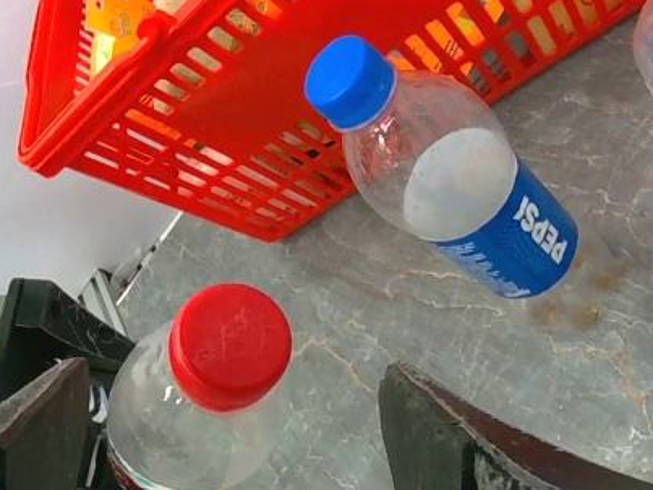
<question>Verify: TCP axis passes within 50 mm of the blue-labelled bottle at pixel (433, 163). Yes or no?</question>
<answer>No</answer>
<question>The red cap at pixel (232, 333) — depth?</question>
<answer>164 mm</answer>
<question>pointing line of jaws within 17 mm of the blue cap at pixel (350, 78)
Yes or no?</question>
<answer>No</answer>
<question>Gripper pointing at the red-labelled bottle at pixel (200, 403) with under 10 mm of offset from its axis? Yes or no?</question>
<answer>No</answer>
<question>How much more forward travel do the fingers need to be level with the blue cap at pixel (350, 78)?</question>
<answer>122 mm</answer>
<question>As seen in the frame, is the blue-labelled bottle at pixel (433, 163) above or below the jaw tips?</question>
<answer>Above</answer>
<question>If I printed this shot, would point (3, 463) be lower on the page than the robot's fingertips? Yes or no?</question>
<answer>Yes</answer>
